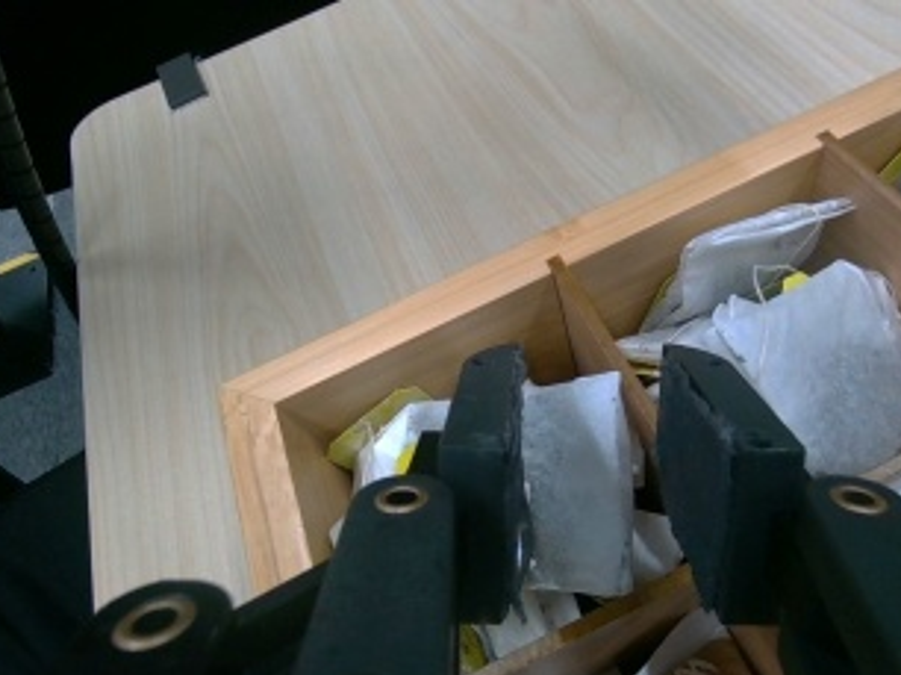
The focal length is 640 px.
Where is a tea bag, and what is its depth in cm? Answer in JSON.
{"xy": [772, 240], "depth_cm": 14.1}
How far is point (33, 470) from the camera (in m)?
1.00
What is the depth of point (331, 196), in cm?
27.9
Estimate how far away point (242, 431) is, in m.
0.14
